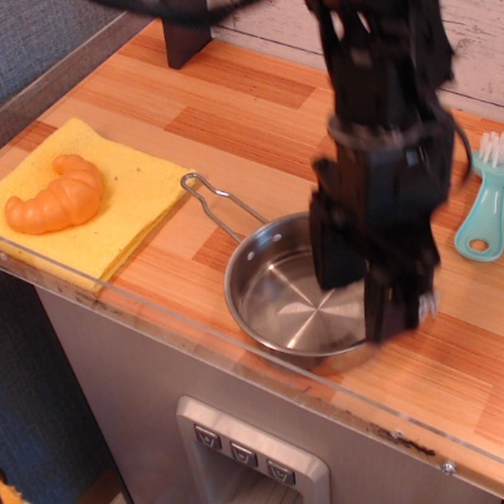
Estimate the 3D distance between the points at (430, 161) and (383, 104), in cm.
4.3
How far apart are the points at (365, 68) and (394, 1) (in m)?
0.04
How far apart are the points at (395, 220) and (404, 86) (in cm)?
6.4
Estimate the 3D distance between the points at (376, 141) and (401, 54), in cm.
3.6
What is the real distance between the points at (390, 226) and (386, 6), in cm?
10.8
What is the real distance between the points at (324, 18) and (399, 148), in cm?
6.3
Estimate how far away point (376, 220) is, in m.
0.34
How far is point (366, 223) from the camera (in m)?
0.34
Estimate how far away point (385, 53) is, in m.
0.30
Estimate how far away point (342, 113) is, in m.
0.32
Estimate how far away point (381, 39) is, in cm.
31.6
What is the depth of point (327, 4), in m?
0.31
